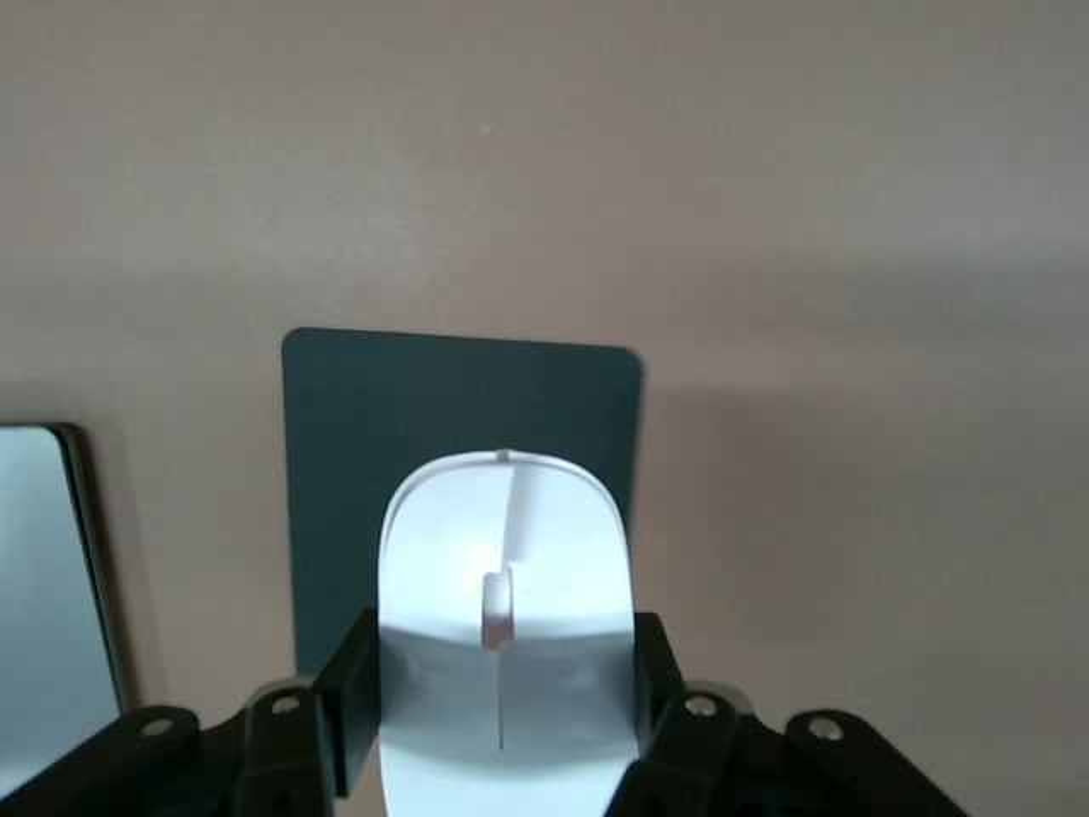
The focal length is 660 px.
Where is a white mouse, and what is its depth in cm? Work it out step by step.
Pixel: (504, 577)
Edge pixels: (380, 634), (632, 634)
Size in pixels = 632 − 380 = 252 px
True size ≈ 5.2 cm
Distance = focal length × true size ÷ size in pixels = 660 × 5.2 ÷ 252 = 13.6 cm
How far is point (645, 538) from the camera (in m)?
0.30
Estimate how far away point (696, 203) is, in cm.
26.8
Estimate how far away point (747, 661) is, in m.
0.31
